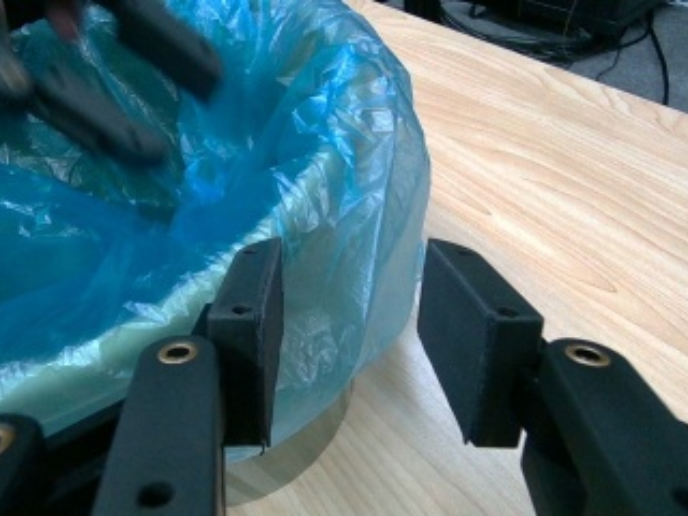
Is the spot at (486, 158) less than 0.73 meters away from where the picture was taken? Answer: yes
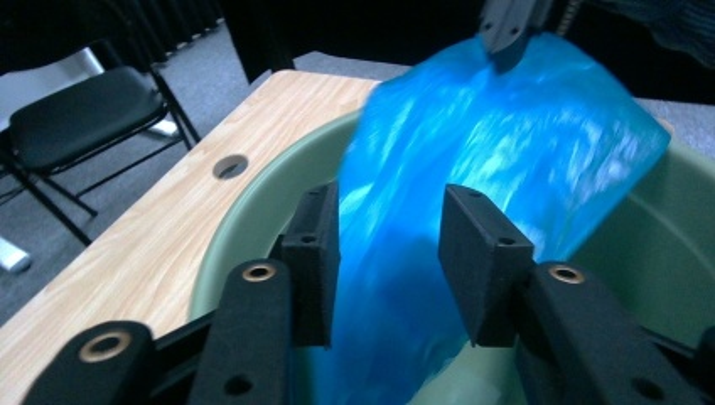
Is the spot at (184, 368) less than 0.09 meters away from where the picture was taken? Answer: yes
